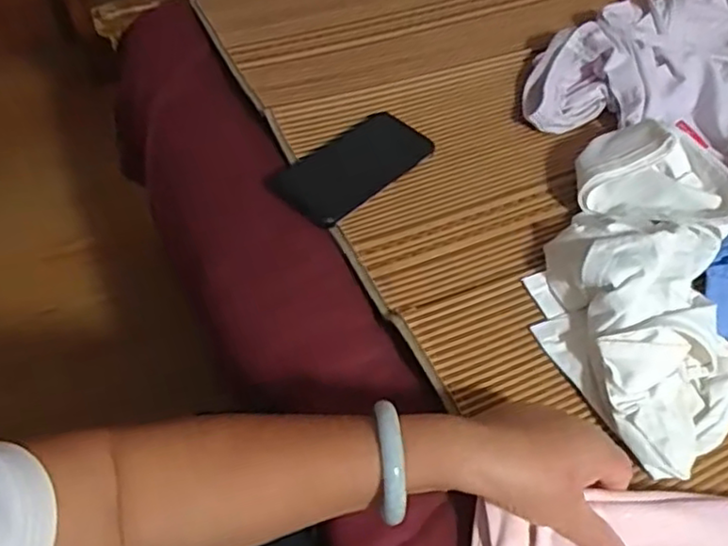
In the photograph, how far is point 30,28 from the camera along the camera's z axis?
4.987 feet

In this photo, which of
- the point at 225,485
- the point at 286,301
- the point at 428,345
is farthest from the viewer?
the point at 286,301

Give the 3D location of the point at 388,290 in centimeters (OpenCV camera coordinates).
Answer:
(2.1, 1.5, 57.3)

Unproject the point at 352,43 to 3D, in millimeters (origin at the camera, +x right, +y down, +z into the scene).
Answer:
(-13, -281, 813)

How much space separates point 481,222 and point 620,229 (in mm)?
129

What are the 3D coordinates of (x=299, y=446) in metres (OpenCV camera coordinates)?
(-0.039, 0.104, 0.399)

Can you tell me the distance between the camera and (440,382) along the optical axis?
51.6cm

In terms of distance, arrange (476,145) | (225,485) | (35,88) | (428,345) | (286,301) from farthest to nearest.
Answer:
1. (35,88)
2. (476,145)
3. (286,301)
4. (428,345)
5. (225,485)

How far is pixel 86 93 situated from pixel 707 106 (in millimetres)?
1360

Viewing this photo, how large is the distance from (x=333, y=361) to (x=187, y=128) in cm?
37.9

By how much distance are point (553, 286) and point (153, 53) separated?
2.053 feet

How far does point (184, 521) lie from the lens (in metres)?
0.392

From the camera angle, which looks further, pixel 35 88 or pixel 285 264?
pixel 35 88

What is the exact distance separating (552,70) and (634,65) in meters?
0.087

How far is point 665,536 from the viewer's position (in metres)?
0.425

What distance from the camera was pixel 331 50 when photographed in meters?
0.803

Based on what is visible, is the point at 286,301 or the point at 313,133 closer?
the point at 286,301

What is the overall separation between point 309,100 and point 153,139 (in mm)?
218

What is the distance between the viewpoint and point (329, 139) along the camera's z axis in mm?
698

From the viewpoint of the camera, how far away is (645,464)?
469 millimetres

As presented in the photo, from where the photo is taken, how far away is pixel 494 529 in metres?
0.431

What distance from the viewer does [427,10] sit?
854 mm
